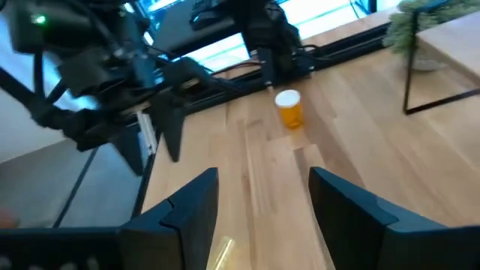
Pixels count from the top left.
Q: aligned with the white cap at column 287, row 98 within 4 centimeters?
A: No.
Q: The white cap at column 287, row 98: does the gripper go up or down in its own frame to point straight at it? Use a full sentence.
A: In the tool frame, pointing straight at the white cap at column 287, row 98 requires the gripper to move down.
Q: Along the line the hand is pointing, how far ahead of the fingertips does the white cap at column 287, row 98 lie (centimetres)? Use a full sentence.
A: In the pointing direction, the distance still to close between the jaws and the white cap at column 287, row 98 is 35.3 centimeters.
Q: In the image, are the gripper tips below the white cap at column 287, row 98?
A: Yes.
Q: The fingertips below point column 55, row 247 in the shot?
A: No.
